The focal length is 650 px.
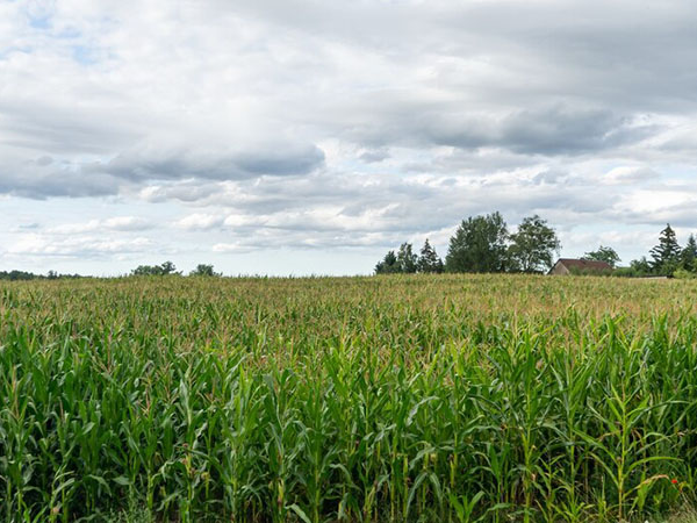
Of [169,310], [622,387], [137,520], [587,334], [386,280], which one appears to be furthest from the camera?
[386,280]

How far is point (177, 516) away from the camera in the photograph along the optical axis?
6844mm

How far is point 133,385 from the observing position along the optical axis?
7.83 meters

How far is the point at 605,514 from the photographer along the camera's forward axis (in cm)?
770

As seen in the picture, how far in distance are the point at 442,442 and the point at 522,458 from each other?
1415 mm

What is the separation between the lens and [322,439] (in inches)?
264

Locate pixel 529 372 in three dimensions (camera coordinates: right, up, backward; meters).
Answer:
(2.11, -1.31, -7.88)

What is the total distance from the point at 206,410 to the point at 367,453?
1765mm

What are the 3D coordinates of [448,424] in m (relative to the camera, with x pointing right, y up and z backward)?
(1.09, -1.79, -7.28)

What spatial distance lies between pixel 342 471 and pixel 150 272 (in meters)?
23.5

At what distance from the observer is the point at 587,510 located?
7.92 m

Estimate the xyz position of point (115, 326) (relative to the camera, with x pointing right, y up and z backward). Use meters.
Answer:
(-4.09, -1.13, -11.10)

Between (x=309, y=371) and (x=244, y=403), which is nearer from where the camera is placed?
(x=244, y=403)

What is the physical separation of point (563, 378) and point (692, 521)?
200cm

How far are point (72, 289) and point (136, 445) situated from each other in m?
15.5

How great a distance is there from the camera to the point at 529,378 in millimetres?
7835

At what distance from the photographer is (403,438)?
6957mm

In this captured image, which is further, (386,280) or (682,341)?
(386,280)

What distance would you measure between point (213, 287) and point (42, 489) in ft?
54.8

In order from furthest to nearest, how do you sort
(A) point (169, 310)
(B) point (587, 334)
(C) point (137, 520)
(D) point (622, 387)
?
(A) point (169, 310)
(B) point (587, 334)
(D) point (622, 387)
(C) point (137, 520)

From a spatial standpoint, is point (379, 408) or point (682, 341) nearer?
point (379, 408)

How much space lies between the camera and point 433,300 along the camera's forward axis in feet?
63.9

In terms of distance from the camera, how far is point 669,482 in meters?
8.10
